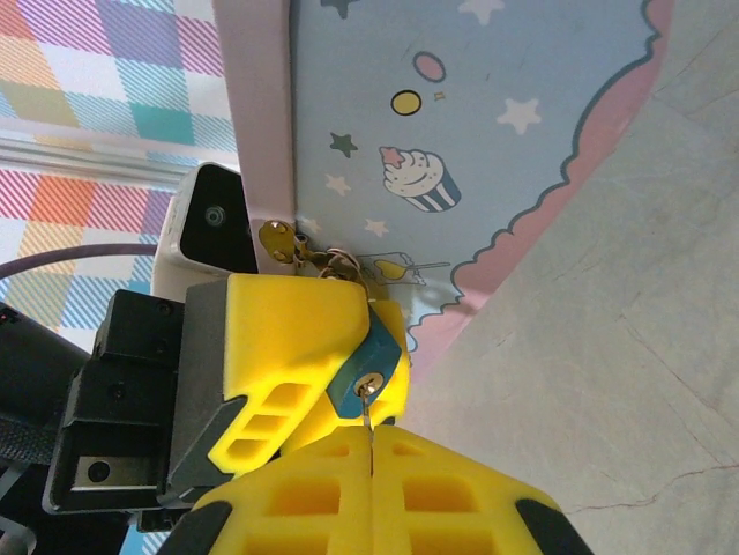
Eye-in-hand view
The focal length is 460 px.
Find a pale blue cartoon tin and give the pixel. <485, 139>
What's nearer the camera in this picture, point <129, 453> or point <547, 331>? Point <129, 453>
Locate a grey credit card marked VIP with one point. Not found
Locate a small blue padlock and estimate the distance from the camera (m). <372, 369>, 0.11m
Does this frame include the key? Yes
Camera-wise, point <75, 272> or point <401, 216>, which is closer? Point <401, 216>
